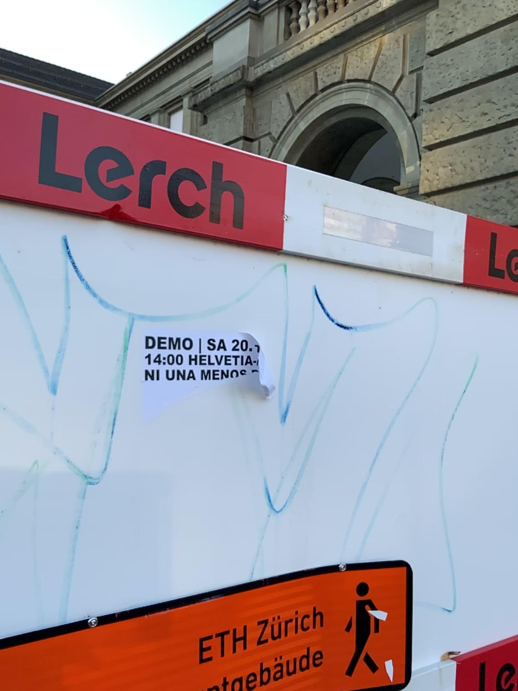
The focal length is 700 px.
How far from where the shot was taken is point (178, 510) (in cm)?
110

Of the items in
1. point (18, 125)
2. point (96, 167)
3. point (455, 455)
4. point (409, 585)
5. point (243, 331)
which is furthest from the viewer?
point (455, 455)

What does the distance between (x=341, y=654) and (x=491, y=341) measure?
79cm

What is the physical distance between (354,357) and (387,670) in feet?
1.99

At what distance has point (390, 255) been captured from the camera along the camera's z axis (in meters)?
1.36

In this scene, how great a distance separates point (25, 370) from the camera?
952 mm

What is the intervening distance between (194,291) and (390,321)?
0.46 metres

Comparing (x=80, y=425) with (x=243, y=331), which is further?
(x=243, y=331)

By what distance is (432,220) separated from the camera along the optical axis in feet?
4.69

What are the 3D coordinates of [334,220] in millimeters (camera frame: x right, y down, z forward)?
(140, -231, 1282)

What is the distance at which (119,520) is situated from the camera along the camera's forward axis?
103cm

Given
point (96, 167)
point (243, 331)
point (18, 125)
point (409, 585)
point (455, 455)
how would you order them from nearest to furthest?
point (18, 125)
point (96, 167)
point (243, 331)
point (409, 585)
point (455, 455)

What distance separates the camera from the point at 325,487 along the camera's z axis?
1291mm

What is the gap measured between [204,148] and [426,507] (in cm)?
87

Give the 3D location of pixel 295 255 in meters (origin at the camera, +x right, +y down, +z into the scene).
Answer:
(0.07, -0.16, 1.24)

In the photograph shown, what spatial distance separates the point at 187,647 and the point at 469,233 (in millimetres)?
1042

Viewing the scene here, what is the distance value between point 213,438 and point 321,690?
0.53m

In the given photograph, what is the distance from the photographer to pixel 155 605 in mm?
1059

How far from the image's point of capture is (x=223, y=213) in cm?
113

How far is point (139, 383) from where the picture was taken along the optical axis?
106 cm

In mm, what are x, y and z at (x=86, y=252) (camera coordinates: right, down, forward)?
(-248, -134, 1010)

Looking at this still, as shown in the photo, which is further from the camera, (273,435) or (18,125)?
(273,435)
